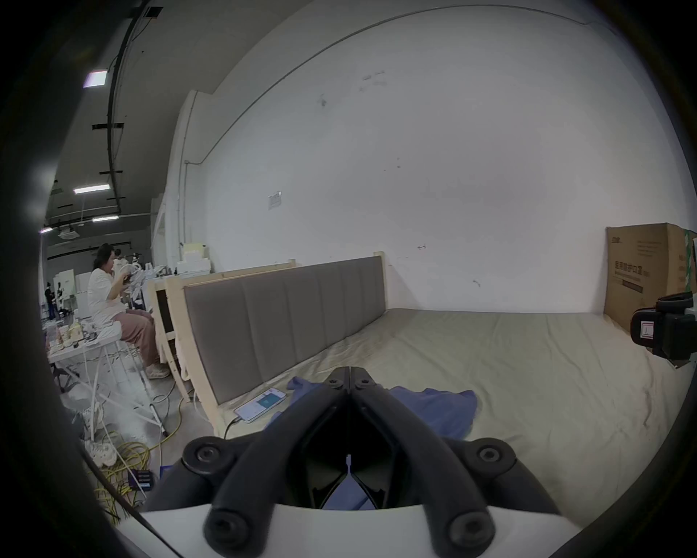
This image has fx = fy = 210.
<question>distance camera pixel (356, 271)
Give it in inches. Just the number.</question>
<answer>41</answer>
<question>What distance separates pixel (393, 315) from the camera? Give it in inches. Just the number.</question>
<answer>47</answer>
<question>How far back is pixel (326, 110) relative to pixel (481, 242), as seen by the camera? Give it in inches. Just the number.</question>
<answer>16</answer>
